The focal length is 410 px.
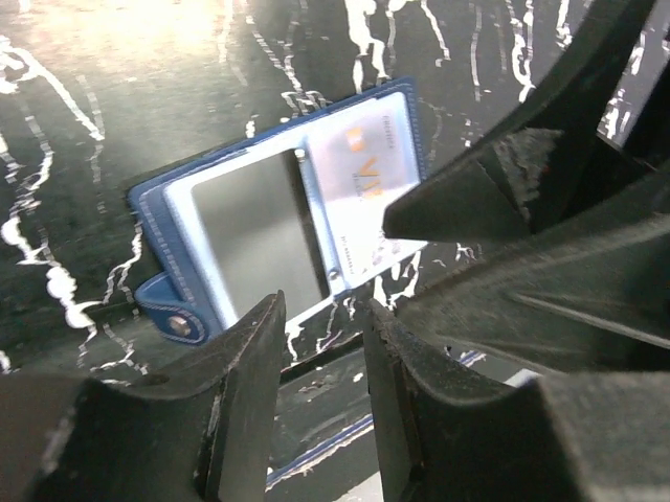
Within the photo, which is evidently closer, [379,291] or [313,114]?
[313,114]

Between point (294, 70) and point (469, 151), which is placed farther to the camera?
point (294, 70)

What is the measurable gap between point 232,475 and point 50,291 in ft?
0.429

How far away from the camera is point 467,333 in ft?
0.425

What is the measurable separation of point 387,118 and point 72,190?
152 mm

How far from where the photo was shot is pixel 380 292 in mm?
266

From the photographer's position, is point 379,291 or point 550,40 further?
point 550,40

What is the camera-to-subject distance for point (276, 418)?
25.1cm

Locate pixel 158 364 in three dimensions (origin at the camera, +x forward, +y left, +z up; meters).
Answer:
(0.197, 0.081, -0.053)

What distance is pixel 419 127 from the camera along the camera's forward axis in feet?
0.804

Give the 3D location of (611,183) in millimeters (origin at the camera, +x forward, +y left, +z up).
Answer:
(153, -107, 27)

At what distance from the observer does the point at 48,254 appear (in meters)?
0.159

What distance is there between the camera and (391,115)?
0.718 ft

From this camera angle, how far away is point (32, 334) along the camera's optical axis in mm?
164

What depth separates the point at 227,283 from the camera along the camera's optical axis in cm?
19.3

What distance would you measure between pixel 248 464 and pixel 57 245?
124mm

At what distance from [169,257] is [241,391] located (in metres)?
0.114

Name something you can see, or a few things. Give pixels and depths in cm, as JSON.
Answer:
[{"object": "pale VIP card", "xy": [366, 173], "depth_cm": 22.0}, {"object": "grey panel", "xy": [251, 230], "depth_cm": 19.3}, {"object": "card holder", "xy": [284, 224], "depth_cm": 20.1}]
